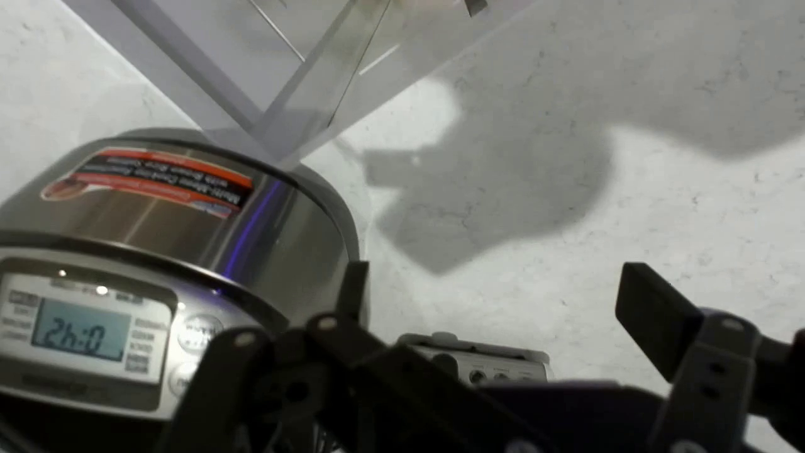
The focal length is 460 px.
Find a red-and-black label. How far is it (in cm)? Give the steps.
Position in the image: (151, 179)
Edges: (70, 172), (251, 191)
Size in pixels = √((251 − 70)² + (191 − 172)²) = 182 px
Physical size ≈ 10.0 cm
Depth = focal length × physical size / size in pixels = 460 × 10.0 / 182 = 25.3 cm
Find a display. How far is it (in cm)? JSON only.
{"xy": [78, 334], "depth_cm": 21.5}
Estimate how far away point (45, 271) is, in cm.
21.4
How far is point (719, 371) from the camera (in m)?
0.090
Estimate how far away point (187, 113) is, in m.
0.325
